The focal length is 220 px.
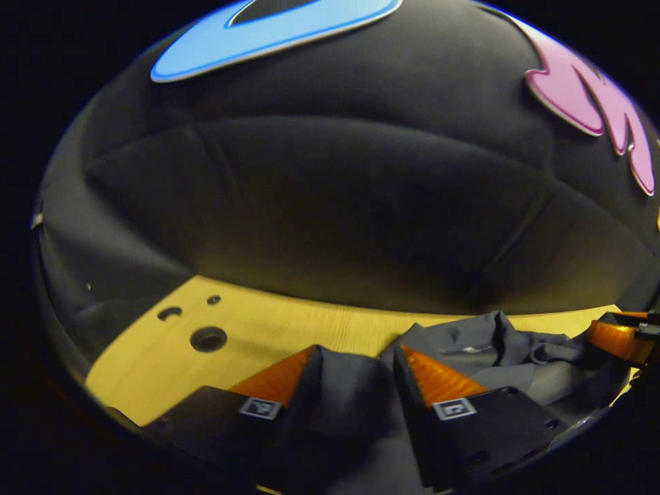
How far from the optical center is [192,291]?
12.33 inches

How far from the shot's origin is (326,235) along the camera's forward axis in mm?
207

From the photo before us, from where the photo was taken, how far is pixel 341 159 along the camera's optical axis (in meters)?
0.154

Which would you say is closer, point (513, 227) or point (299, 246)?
point (513, 227)

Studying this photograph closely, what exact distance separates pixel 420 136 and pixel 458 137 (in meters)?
0.029

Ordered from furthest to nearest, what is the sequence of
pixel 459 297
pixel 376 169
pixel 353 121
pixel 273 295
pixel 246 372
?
pixel 273 295 → pixel 459 297 → pixel 246 372 → pixel 376 169 → pixel 353 121

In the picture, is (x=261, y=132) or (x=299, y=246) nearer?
(x=261, y=132)

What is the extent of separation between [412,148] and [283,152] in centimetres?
9.9

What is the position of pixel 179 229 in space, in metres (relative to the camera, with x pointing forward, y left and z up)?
(0.253, 0.211, 0.028)

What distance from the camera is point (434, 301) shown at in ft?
0.796

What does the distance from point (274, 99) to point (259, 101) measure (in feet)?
0.045

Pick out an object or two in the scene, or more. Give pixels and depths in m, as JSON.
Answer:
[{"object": "table", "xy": [304, 330], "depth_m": 0.257}, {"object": "garment", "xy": [511, 350], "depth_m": 0.171}]

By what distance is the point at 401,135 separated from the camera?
13.1cm

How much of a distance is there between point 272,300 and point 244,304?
0.144ft

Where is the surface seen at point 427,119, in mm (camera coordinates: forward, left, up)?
(118, -64, 102)

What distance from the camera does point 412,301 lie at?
9.90 inches

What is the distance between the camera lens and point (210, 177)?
18.7 cm

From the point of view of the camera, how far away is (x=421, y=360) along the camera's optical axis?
10.5 cm
